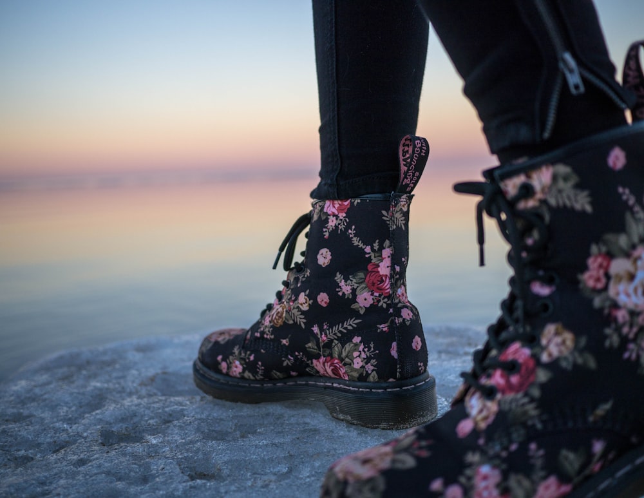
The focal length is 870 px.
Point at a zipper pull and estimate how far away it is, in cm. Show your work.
Position in the image: (571, 73)
Endpoints: (563, 52), (579, 94)
Span in the image = sqrt((579 - 563)^2 + (94 - 52)^2) = 45 px
Physical span: about 2.6 cm
Distance from the camera = focal length * physical span / span in the image = 870 * 2.6 / 45 = 50.3 cm
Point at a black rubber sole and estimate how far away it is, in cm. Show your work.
Position in the image: (333, 396)
Endpoints: (194, 383), (436, 406)
Span in the image = sqrt((436 - 194)^2 + (406 - 383)^2) = 243 px
Physical span: about 20.3 cm
Distance from the camera = focal length * physical span / span in the image = 870 * 20.3 / 243 = 72.7 cm
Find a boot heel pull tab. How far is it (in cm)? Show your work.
Position in the image: (411, 162)
Endpoints: (405, 193), (416, 136)
Span in the image = sqrt((416 - 405)^2 + (193 - 136)^2) = 58 px
Physical span: about 4.7 cm
Distance from the camera = focal length * physical span / span in the image = 870 * 4.7 / 58 = 70.5 cm
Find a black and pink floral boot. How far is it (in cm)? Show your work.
Position in the image: (337, 319)
Endpoints: (293, 399), (427, 146)
Span in the image = sqrt((427 - 293)^2 + (399 - 146)^2) = 286 px
Physical span: about 24.0 cm
Distance from the camera = focal length * physical span / span in the image = 870 * 24.0 / 286 = 73.0 cm
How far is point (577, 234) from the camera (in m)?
0.533
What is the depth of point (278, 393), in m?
0.793
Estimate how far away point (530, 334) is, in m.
0.545
